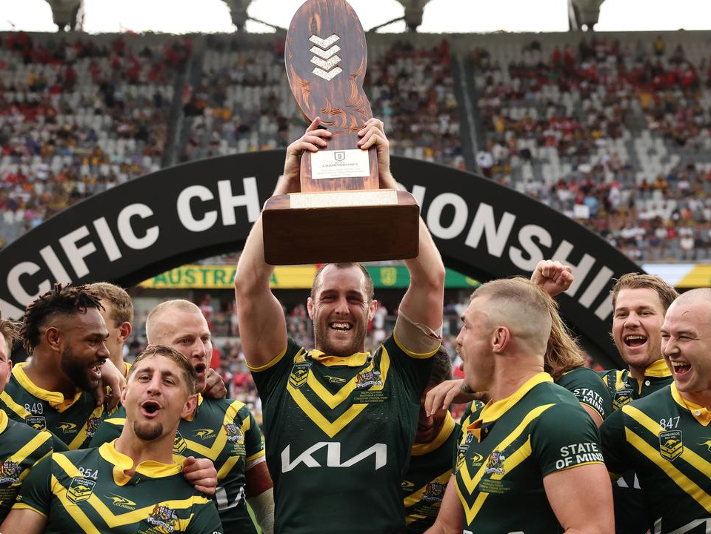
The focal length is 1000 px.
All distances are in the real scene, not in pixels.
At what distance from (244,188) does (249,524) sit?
6.58ft

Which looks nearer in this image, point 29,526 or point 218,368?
point 29,526

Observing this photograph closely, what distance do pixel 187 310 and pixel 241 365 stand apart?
1501 cm

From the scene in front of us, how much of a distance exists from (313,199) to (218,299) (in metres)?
19.7

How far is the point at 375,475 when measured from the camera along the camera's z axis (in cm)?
389

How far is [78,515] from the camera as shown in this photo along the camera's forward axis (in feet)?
12.1

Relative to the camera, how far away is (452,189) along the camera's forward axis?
5.84m

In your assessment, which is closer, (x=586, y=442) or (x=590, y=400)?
(x=586, y=442)

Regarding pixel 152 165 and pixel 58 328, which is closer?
pixel 58 328

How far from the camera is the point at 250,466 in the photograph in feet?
15.9

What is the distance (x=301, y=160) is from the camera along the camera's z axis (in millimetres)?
3564

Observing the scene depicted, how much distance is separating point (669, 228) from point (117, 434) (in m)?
20.8

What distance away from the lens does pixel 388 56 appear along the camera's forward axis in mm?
30110

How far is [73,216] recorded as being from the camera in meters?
5.85

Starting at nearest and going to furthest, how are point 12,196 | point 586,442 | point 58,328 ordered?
point 586,442
point 58,328
point 12,196

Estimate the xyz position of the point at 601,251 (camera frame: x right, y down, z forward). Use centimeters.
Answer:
(145, -9, 589)

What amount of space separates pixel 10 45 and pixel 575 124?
16648 millimetres

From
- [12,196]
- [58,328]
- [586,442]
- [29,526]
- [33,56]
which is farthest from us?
[33,56]

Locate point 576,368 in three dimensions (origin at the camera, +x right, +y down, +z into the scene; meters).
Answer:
(0.95, 0.43, 4.31)

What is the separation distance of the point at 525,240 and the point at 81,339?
2.62 metres

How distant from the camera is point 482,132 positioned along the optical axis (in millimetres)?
27346

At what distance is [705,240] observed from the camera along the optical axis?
75.3ft

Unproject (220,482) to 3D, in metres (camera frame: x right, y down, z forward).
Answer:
(-0.62, 0.98, 4.55)
